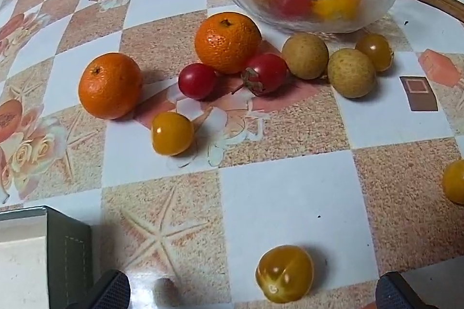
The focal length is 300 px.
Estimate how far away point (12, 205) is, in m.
0.150
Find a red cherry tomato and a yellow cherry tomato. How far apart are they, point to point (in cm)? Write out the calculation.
Red cherry tomato: at (198, 78), depth ≈ 14.5 cm
Yellow cherry tomato: at (284, 271), depth ≈ 10.7 cm
Gap in the image plane ≈ 9.6 cm
Depth gap = 14.5 − 10.7 = 3.8 cm
Distance = √(gap in the image plane² + depth gap²) = √(9.6² + 3.8²) = 10.3 cm
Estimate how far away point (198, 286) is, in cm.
12.5
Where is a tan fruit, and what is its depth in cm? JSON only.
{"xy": [305, 52], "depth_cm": 13.7}
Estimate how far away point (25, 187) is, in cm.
15.3
